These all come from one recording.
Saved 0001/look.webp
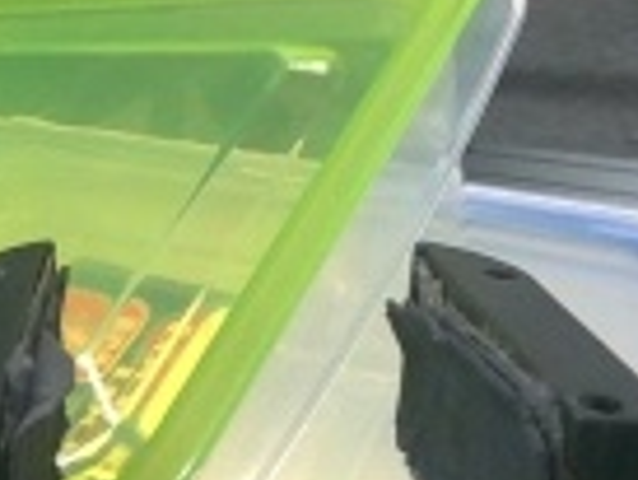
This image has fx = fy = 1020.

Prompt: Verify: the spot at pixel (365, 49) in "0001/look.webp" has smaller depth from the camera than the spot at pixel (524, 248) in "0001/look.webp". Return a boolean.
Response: false

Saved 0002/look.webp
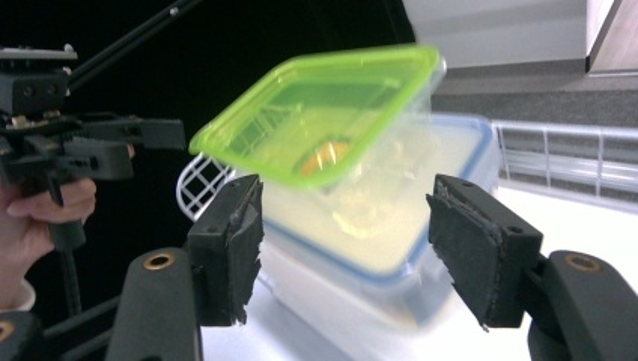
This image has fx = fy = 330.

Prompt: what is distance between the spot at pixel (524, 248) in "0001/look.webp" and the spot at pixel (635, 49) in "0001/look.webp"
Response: approximately 65.2 inches

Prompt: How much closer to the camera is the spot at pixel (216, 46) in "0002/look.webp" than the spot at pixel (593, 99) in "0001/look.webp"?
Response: 18.6 inches

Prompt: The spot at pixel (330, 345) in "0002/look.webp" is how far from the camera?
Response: approximately 16.8 inches

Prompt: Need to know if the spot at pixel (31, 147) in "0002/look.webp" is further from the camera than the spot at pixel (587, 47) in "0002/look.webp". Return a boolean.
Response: false

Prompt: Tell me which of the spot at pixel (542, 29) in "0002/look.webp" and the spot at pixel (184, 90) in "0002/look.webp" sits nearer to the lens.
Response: the spot at pixel (184, 90) in "0002/look.webp"

